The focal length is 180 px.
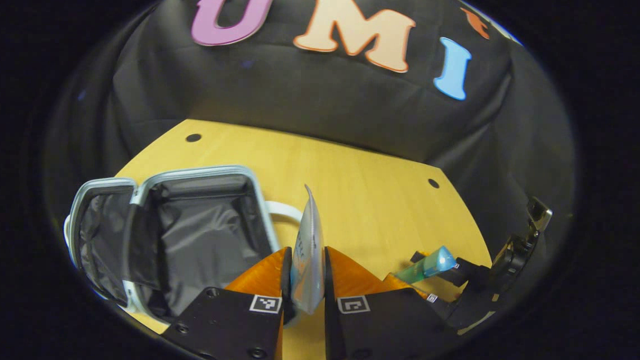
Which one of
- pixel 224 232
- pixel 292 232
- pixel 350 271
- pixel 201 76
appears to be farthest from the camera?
pixel 201 76

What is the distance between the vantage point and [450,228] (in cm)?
40.2

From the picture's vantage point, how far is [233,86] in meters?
0.439

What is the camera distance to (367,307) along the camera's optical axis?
0.055 metres

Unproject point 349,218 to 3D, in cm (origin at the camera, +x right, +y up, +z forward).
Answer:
(6.2, -9.1, 36.4)

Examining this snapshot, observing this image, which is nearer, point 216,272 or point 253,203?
point 216,272

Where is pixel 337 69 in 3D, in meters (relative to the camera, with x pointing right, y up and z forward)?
(0.054, 0.360, 0.419)

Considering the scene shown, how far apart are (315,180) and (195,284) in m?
0.360

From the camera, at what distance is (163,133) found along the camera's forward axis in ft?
1.736

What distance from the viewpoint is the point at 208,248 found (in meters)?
0.222

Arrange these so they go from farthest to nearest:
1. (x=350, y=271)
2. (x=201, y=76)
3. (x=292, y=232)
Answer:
(x=201, y=76) > (x=292, y=232) > (x=350, y=271)

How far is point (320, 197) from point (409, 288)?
0.333 metres

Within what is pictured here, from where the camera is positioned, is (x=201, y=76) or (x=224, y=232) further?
(x=201, y=76)

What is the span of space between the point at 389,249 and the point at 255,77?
61.3cm

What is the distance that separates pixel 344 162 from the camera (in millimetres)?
536

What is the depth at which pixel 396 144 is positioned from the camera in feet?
2.018

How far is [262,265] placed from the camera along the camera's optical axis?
101mm

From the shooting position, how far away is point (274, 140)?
1.795 feet

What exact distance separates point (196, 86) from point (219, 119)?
16.8cm

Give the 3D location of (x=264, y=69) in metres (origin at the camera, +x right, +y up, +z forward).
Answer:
(-0.156, 0.366, 0.408)

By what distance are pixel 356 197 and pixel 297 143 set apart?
0.915 ft

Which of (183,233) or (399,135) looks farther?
(399,135)

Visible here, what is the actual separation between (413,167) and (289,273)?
67.2cm
